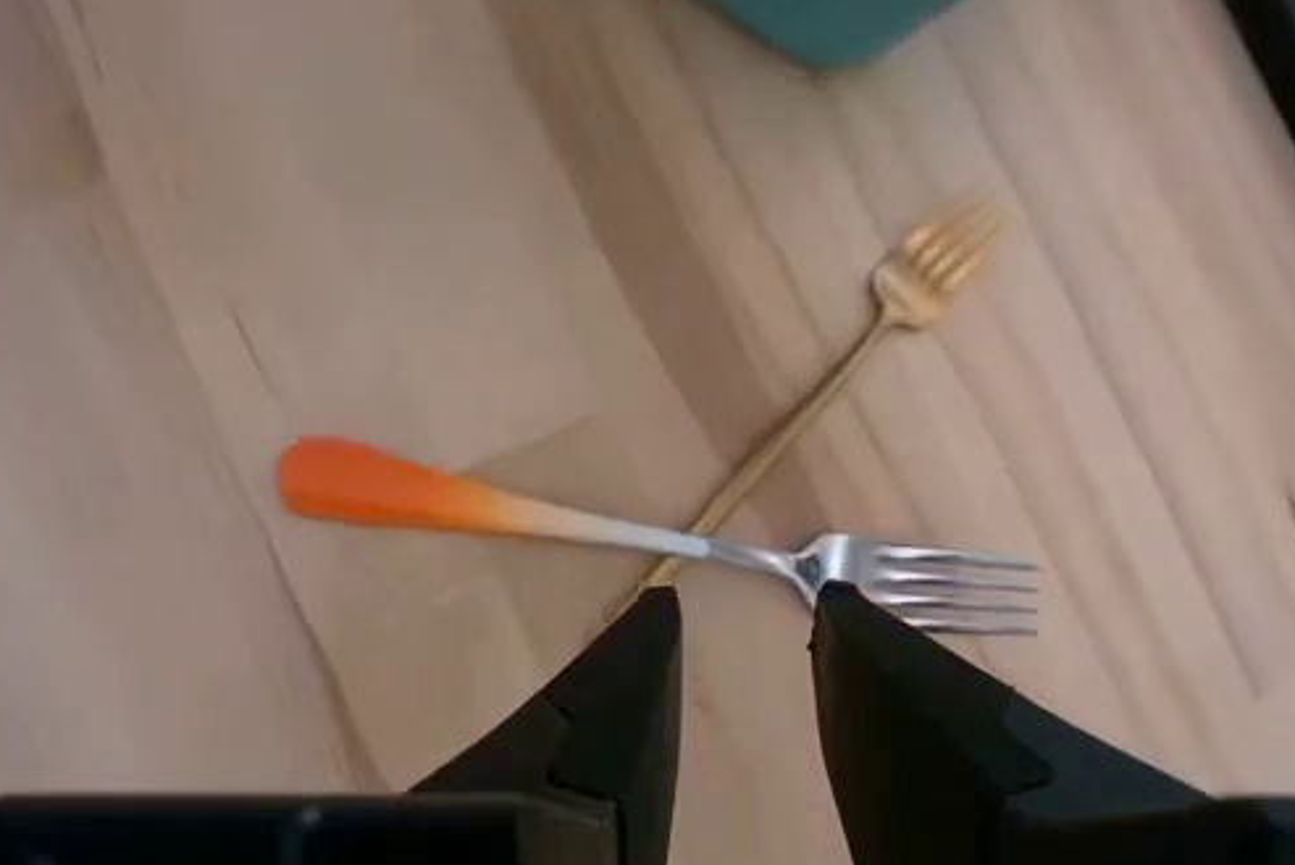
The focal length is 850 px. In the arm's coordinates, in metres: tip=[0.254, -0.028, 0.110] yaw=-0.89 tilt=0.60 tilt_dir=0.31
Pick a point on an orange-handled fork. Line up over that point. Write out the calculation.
Orange-handled fork: pixel (610, 532)
Spot straight below the gripper: (600, 627)
Gap right in the image ≈ 0.002 m
Gap up in the image ≈ 0.024 m
Image right, in the arm's axes = (cos(yaw), sin(yaw)) = (cos(-0.89), sin(-0.89)) = (0.629, -0.777)
Image up, in the arm's axes = (-sin(yaw), cos(yaw)) = (0.777, 0.629)
Move = gap right × image right + gap up × image up = 0.002 × (0.629, -0.777) + 0.024 × (0.777, 0.629) = (0.020, 0.014) m
New position = tip + move = (0.254, -0.028) + (0.020, 0.014) = (0.274, -0.014) m
Length of the move = √(0.020² + 0.014²) = 0.024 m
Lined up before the move (within 0.02 m)? 0.024 ≥ 0.02, so no
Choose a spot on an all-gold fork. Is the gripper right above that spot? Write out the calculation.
All-gold fork: pixel (852, 361)
Spot straight below the gripper: (600, 627)
Gap right in the image ≈ 0.075 m
Gap up in the image ≈ 0.080 m
Image right, in the arm's axes = (cos(yaw), sin(yaw)) = (cos(-0.89), sin(-0.89)) = (0.629, -0.777)
Image up, in the arm's axes = (-sin(yaw), cos(yaw)) = (0.777, 0.629)
Move = gap right × image right + gap up × image up = 0.075 × (0.629, -0.777) + 0.080 × (0.777, 0.629) = (0.109, -0.008) m
New position = tip + move = (0.254, -0.028) + (0.109, -0.008) = (0.363, -0.036) m
Length of the move = √(0.109² + (-0.008)²) = 0.109 m
Lined up (within 0.02 m)? 0.109 ≥ 0.02, so no
